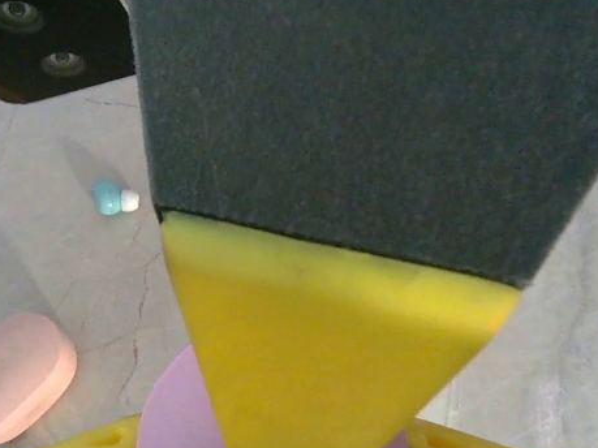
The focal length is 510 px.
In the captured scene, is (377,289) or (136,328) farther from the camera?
(136,328)

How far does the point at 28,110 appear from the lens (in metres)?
0.324

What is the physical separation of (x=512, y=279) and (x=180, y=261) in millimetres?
28

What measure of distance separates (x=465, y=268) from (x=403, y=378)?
0.045 ft

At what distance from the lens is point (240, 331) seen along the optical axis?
0.049m

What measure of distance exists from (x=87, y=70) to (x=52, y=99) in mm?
235

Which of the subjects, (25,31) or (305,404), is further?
(25,31)

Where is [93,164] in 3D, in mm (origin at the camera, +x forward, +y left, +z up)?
(298, 121, 35)

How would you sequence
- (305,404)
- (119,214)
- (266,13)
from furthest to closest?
(119,214) > (305,404) > (266,13)

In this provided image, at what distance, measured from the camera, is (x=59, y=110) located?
324mm

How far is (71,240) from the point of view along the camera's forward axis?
0.269m

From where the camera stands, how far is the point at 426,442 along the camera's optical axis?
0.075 metres

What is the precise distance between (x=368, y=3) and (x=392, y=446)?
59 mm

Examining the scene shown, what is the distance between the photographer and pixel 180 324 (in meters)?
0.241

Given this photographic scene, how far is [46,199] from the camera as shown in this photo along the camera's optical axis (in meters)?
0.284

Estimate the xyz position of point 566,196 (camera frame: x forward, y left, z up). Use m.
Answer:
(0.037, -0.019, 0.002)

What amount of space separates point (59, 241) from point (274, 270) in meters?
0.259

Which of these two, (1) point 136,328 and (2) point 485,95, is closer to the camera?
(2) point 485,95

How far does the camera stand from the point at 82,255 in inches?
10.36

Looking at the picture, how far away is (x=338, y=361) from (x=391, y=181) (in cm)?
1.9

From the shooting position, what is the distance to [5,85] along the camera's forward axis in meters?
0.120

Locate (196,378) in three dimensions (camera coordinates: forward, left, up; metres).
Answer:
(0.073, 0.015, -0.023)

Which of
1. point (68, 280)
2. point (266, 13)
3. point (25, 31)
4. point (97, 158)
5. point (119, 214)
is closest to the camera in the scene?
point (266, 13)
